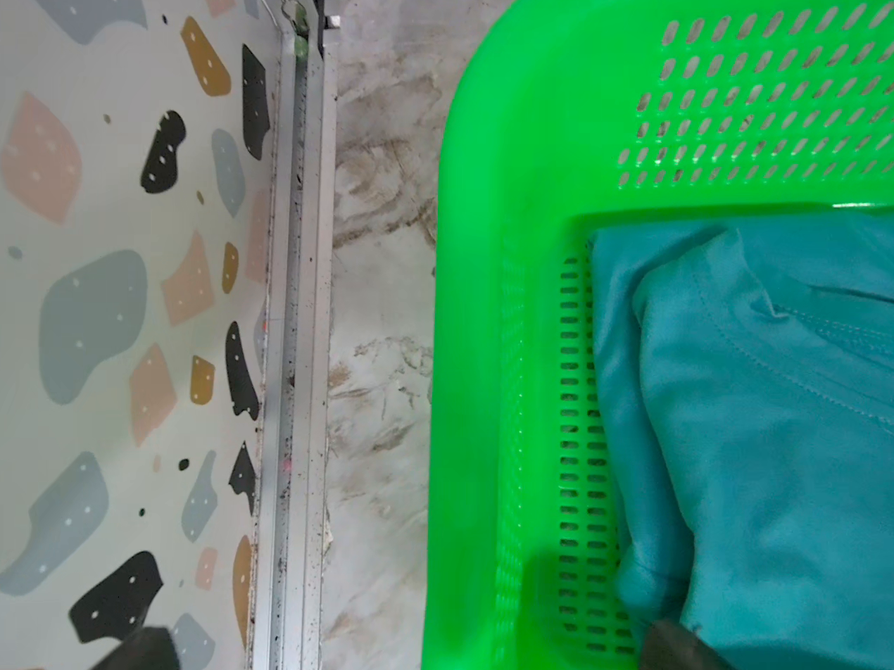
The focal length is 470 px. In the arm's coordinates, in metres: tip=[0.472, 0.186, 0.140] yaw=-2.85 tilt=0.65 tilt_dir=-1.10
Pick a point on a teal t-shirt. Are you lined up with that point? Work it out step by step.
Teal t-shirt: at (879, 526)
Going straight down, the gripper lands at: (426, 609)
Offset right in the picture ≈ 0.151 m
Offset up in the picture ≈ 0.012 m
Picture right, in the arm's axes = (cos(yaw), sin(yaw)) = (cos(-2.85), sin(-2.85)) = (-0.958, -0.287)
Picture up, in the arm's axes = (-sin(yaw), cos(yaw)) = (0.287, -0.958)
Move = offset right · picture right + offset up · picture up = 0.151 · (-0.958, -0.287) + 0.012 · (0.287, -0.958) = (-0.141, -0.055) m
Goal = tip + move = (0.472, 0.186) + (-0.141, -0.055) = (0.331, 0.131) m
Distance to move = √((-0.141)² + (-0.055)²) = 0.151 m
Lined up (within 0.02 m)? 0.151 ≥ 0.02, so no
